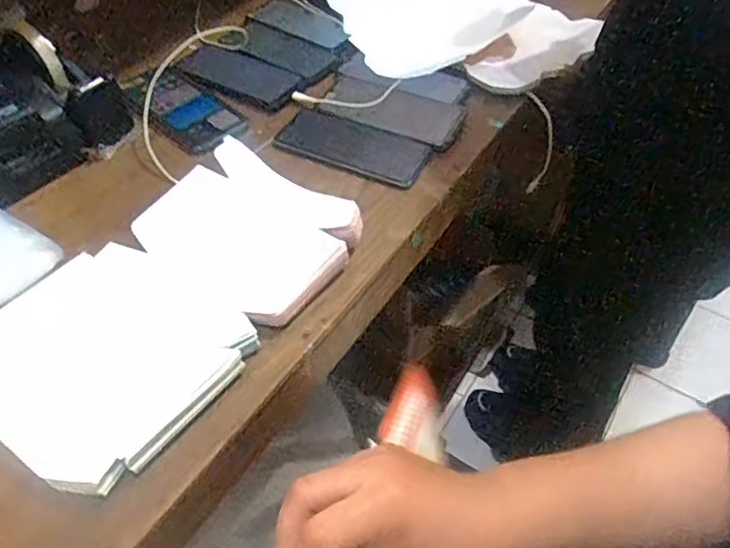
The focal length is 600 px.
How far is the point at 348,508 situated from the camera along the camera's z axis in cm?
28.7

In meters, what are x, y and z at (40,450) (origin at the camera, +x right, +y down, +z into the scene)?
(-0.220, 0.119, 0.407)

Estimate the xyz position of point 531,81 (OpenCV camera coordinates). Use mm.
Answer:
(207, -239, 746)

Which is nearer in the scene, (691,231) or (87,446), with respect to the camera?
(87,446)

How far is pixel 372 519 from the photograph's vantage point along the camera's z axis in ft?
0.929

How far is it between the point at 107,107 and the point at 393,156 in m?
0.317

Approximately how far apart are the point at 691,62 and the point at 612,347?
1.839 feet

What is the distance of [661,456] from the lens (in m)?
0.384

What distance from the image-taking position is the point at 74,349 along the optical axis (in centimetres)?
47.2

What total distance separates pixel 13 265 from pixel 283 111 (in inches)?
12.82

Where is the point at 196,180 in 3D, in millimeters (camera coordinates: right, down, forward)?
(-162, -90, 579)

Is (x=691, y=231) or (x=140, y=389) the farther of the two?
(x=691, y=231)

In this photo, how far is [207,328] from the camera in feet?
1.601

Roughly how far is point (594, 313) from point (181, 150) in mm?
680

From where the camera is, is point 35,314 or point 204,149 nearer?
point 35,314

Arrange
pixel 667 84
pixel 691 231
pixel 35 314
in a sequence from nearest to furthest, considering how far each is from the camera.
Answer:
pixel 35 314, pixel 667 84, pixel 691 231

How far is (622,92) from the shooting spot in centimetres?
71.2

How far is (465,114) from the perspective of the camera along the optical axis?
69.3cm

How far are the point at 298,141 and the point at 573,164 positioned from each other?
1.140ft

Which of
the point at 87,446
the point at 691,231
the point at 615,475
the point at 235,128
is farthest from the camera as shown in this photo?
the point at 691,231

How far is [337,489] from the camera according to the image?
29.7 cm

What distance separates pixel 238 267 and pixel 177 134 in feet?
0.684

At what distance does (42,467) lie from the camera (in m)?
0.398
